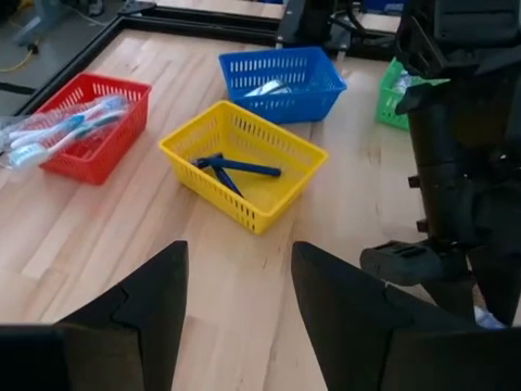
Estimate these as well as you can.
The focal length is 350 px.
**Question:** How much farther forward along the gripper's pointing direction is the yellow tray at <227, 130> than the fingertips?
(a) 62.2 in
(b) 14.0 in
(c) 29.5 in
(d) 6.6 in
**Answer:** (b)

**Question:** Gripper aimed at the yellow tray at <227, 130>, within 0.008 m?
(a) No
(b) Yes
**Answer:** (a)

